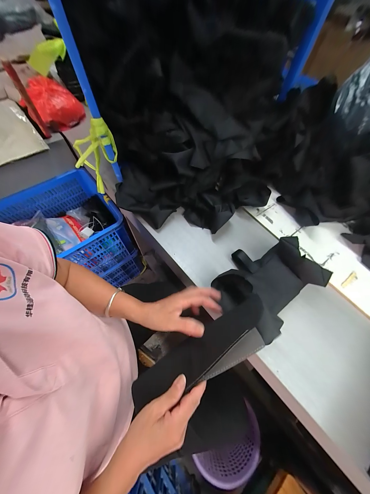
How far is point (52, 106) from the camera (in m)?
0.650
